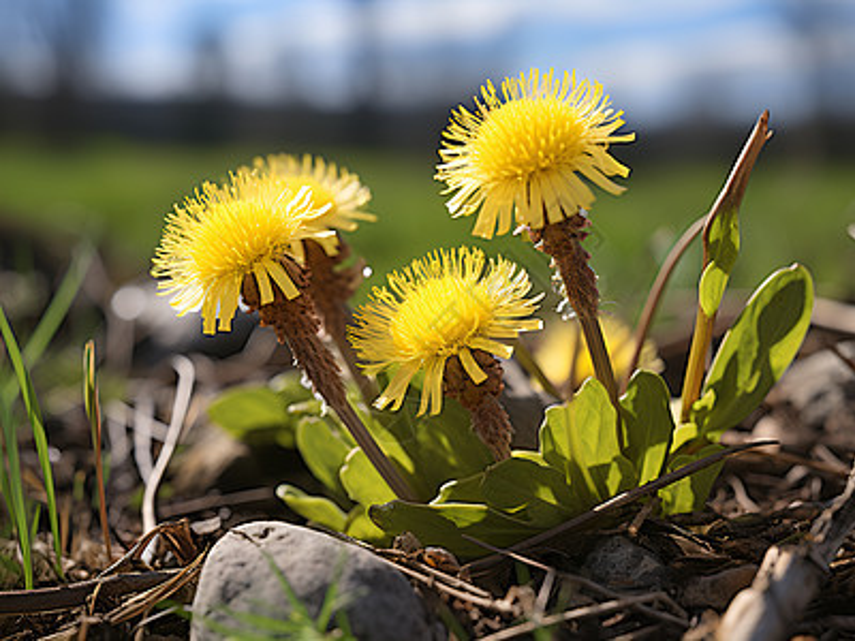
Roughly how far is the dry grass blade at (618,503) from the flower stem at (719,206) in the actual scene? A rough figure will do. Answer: about 0.06 meters
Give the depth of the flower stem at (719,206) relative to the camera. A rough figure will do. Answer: about 0.24 meters
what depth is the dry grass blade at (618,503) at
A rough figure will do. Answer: about 0.23 meters
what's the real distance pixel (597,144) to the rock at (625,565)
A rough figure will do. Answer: about 0.07 meters
